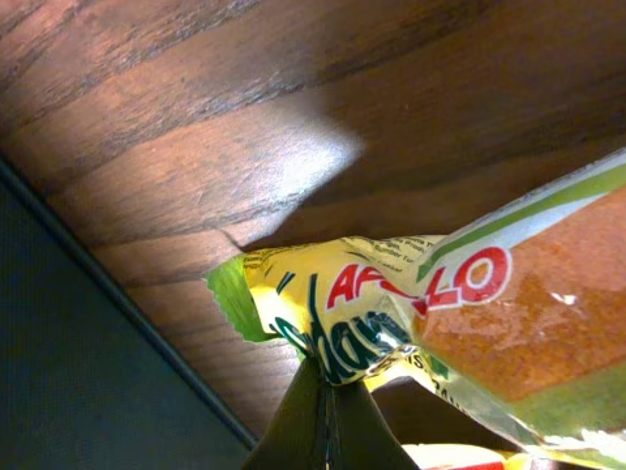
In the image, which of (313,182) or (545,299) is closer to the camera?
(545,299)

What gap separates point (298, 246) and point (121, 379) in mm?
64

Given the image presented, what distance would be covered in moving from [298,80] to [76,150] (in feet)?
0.19

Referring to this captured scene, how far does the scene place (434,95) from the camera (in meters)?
0.07

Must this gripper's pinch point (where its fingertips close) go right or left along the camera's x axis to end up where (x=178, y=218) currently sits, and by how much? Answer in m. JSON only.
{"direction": "left", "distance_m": 0.035}

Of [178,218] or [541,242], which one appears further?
[178,218]

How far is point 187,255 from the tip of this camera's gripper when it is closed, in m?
0.05

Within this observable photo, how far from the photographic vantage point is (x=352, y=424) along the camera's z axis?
6.4 cm

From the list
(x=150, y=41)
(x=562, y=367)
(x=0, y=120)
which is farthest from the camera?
(x=0, y=120)

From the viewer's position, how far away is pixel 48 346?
0.10 metres

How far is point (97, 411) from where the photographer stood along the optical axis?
109 millimetres

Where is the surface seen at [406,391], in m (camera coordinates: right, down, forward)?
(0.026, 0.044, 0.119)

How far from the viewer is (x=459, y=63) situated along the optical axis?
0.07m

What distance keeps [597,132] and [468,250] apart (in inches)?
1.17

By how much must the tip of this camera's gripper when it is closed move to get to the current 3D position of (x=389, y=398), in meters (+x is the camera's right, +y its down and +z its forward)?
(0.021, 0.013, 0.027)

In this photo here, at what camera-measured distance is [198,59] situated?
0.265 ft

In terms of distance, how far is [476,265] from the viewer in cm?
6.8

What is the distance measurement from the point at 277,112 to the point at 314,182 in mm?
16

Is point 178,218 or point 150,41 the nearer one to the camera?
point 150,41

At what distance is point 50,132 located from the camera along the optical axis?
10.0cm

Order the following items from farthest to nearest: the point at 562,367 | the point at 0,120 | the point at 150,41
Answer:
the point at 0,120 → the point at 150,41 → the point at 562,367

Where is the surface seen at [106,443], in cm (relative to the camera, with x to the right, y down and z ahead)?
(-5.3, 5.3, 10.9)

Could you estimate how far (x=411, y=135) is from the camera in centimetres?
7.9

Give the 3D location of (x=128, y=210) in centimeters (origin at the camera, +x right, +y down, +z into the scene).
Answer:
(-4.7, -0.6, 10.8)

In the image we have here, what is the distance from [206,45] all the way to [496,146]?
5.7 centimetres

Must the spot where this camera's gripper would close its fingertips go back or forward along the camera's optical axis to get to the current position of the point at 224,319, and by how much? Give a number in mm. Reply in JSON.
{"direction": "forward", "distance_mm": 27}

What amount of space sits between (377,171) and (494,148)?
22mm
